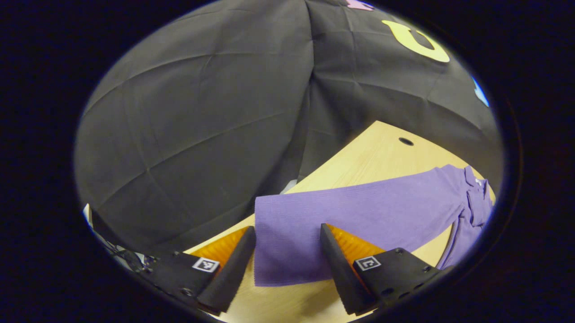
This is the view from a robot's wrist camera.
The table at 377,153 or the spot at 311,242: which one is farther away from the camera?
table at 377,153
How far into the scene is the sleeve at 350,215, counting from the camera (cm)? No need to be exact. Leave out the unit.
16
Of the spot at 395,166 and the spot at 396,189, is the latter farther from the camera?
no
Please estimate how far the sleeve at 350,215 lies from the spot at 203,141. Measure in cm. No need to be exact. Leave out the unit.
56
